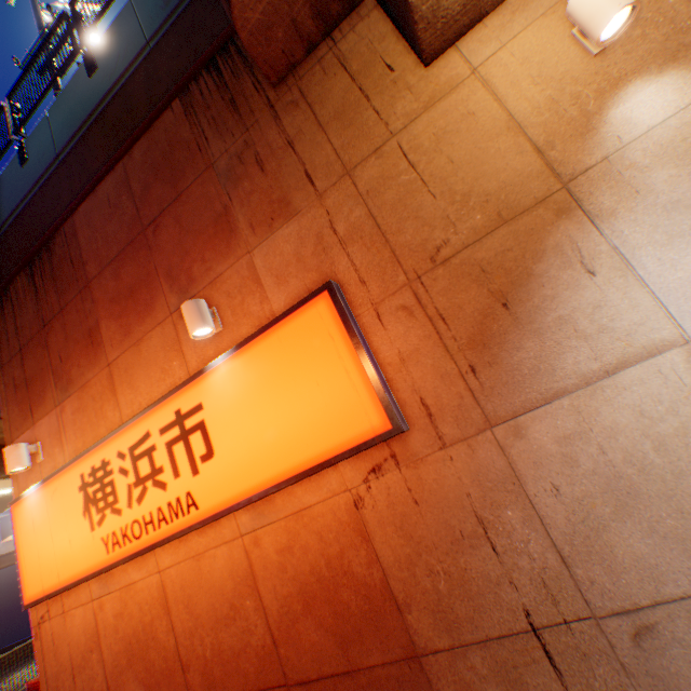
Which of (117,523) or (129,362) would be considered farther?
(129,362)

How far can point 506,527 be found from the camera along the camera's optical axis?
2846 millimetres

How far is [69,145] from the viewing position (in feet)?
21.5

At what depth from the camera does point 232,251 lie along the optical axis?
14.6 ft

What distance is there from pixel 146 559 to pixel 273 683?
7.32ft

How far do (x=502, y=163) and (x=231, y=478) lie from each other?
420 centimetres

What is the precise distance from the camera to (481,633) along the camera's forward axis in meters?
2.85

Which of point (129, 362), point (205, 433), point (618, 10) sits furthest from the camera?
point (129, 362)

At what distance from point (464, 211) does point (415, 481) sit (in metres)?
2.55

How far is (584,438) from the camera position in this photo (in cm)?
268

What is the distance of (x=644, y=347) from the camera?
258 centimetres

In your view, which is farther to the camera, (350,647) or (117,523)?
(117,523)

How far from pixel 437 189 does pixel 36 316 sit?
24.0ft

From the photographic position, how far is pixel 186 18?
5.42 m

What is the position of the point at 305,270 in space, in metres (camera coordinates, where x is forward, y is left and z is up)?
(3.93, 0.46, 0.85)

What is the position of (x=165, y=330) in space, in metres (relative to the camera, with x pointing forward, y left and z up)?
(4.84, 2.52, 0.20)

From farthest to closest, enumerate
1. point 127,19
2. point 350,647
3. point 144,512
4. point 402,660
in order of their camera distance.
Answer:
1. point 127,19
2. point 144,512
3. point 350,647
4. point 402,660

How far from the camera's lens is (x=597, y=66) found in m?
2.88

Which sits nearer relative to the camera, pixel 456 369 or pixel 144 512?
pixel 456 369

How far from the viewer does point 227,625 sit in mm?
3932

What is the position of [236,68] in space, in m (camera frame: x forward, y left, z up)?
(4.72, 1.48, 3.78)

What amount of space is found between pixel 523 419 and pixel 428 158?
2.62m

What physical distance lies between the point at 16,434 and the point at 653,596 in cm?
900
